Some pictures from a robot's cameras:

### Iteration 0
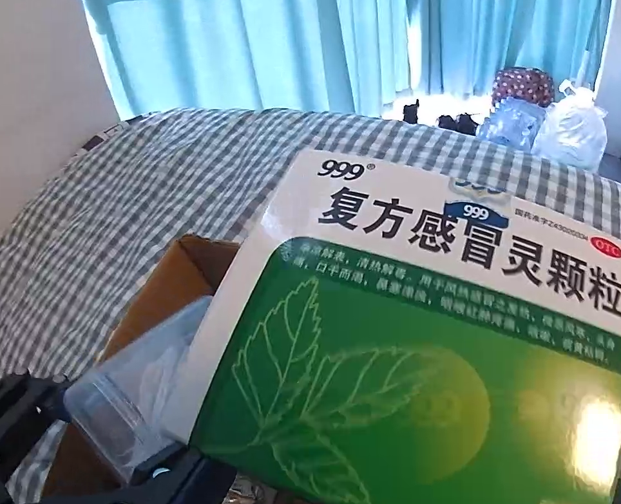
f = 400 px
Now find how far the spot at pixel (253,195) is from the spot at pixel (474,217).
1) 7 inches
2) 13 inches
2
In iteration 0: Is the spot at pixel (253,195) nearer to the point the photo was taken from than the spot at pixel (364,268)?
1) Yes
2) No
2

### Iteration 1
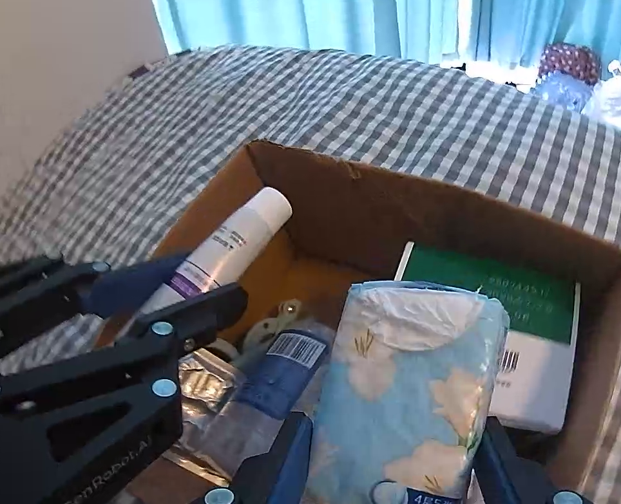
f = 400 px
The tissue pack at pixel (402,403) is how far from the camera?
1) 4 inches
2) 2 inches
1
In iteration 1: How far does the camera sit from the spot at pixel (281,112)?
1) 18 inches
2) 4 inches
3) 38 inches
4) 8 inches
1
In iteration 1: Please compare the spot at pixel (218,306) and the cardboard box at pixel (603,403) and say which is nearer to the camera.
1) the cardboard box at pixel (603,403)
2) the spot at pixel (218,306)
1
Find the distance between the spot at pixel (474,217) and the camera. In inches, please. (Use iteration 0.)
4 inches.
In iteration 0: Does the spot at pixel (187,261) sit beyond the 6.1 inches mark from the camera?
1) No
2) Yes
2
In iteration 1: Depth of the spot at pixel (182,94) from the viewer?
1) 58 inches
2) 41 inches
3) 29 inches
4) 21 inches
4
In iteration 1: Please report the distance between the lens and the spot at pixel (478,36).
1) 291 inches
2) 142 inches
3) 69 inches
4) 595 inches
3
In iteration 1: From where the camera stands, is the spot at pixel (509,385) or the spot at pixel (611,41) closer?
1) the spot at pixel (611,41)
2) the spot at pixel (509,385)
2
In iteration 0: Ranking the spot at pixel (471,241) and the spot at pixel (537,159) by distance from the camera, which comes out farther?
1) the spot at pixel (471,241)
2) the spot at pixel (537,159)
2
